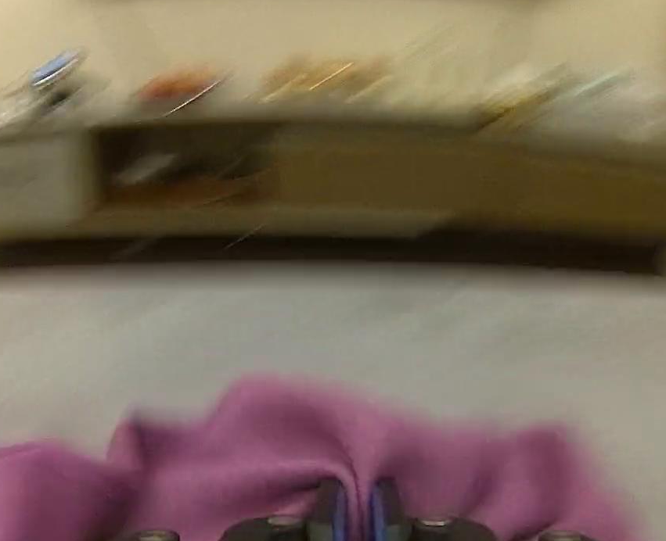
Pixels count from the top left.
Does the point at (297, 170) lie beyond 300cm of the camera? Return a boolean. false
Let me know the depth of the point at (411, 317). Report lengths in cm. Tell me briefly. The point at (411, 317) is at a depth of 41.8cm.
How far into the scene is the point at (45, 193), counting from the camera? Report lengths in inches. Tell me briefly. Seen from the camera, the point at (45, 193) lies at a depth of 57.7in.
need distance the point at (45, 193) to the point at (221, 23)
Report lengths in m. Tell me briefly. The real-world distance between the point at (45, 193) and the point at (221, 23) is approximately 0.700m.
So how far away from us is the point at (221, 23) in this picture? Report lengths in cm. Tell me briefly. Looking through the camera, the point at (221, 23) is about 161.8cm away.
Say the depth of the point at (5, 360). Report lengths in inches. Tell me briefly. The camera sees the point at (5, 360) at a depth of 14.3in.
